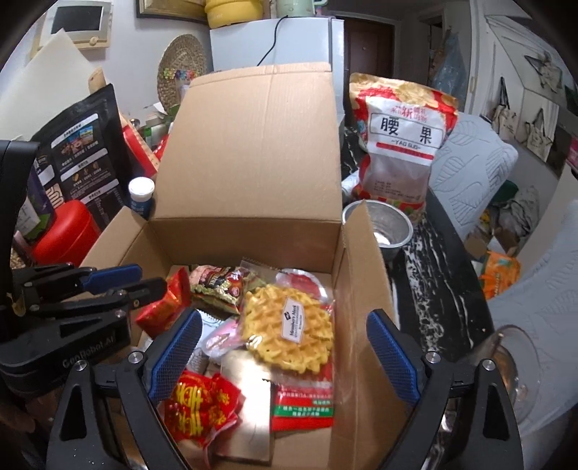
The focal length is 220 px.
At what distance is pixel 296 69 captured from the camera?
25.2cm

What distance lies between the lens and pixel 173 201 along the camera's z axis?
240 mm

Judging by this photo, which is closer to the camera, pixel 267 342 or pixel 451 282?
pixel 267 342

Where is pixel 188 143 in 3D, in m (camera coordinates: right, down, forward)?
(-0.126, -0.135, 0.249)

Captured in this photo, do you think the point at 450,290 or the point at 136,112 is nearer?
the point at 450,290

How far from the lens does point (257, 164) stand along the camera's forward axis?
0.773 feet

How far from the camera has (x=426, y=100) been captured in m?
0.22

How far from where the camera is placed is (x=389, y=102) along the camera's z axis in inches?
9.44

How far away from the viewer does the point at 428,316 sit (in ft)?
0.76

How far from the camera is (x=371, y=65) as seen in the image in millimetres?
2375

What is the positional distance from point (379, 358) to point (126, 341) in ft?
0.41

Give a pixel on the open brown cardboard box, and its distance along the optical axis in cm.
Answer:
(249, 231), 24.4 cm

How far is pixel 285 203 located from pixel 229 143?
10.5 cm

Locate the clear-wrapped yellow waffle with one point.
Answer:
[289,327]

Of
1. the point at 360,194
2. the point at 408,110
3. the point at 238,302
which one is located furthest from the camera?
the point at 360,194

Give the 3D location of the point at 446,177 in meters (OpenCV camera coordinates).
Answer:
(0.412, -0.177, 0.437)

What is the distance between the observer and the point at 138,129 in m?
0.43

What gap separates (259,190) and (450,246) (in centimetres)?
33.3

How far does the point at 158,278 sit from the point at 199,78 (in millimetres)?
329
